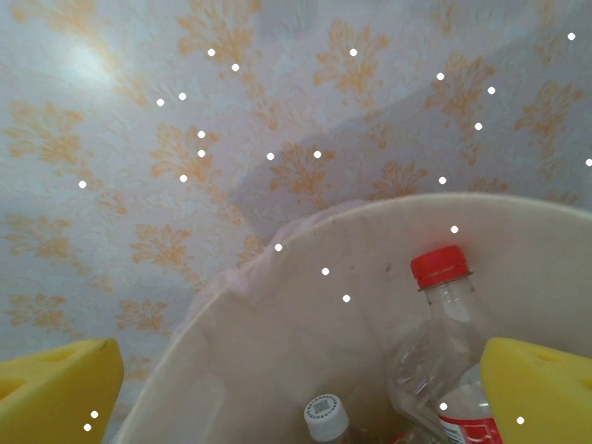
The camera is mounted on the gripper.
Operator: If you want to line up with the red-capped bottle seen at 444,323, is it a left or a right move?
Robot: Right.
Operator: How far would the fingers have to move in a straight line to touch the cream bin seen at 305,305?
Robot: Approx. 149 millimetres.
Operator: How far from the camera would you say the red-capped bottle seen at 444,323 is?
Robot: Approx. 201 millimetres.
